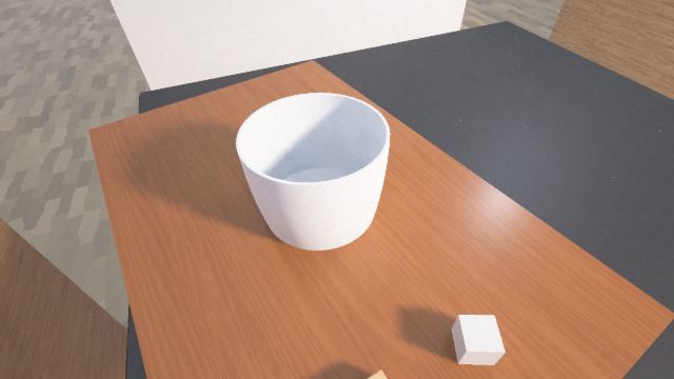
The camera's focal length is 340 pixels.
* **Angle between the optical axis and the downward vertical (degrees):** 45
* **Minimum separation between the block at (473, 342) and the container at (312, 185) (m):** 0.112
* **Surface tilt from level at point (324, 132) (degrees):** 86
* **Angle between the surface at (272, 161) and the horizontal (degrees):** 84
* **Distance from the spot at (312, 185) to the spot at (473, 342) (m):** 0.161
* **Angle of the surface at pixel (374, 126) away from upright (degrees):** 1
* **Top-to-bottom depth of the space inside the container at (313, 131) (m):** 0.094
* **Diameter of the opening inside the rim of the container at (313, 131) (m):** 0.130
